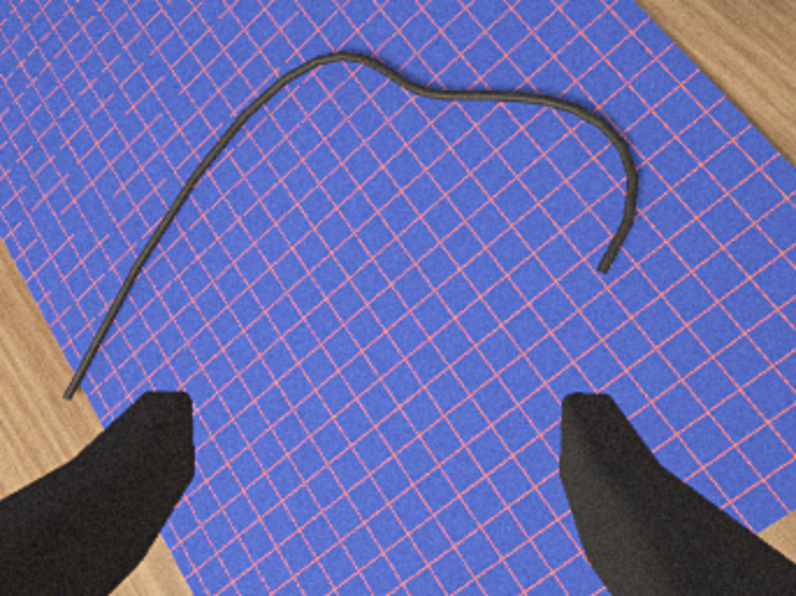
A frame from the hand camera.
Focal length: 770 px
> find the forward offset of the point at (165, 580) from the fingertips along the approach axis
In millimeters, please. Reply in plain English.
Looking down the gripper's axis, the fingertips are behind the point at (165, 580) by 183 mm.
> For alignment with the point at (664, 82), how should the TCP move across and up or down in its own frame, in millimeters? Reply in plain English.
Aiming the tool tip at the point at (664, 82) without moving forward requires 97 mm right and 64 mm up.
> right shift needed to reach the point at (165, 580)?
No.
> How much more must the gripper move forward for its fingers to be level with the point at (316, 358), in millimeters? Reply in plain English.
The approach depth from the fingertips to the point at (316, 358) is about 179 mm.
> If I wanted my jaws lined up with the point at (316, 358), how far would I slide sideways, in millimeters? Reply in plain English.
With respect to the gripper tips, the lateral displacement of the point at (316, 358) is 39 mm left.
